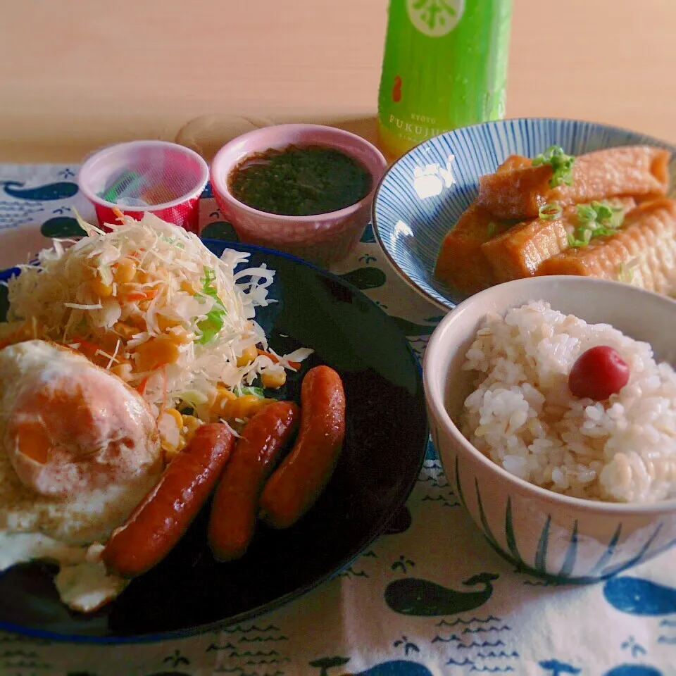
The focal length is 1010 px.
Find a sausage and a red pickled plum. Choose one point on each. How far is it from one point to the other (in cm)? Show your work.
Sausage: pixel (308, 451), depth ≈ 36.6 cm
Red pickled plum: pixel (598, 374), depth ≈ 34.8 cm
Gap across the image ≈ 10.4 cm
Depth gap = 36.6 − 34.8 = 1.8 cm
Straight-line distance = √(gap across the image² + depth gap²) = √(10.4² + 1.8²) = 10.6 cm
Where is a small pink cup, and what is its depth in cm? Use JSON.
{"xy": [297, 229], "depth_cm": 45.4}
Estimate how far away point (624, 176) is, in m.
0.48
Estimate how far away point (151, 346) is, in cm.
40.8
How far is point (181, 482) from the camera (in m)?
0.35
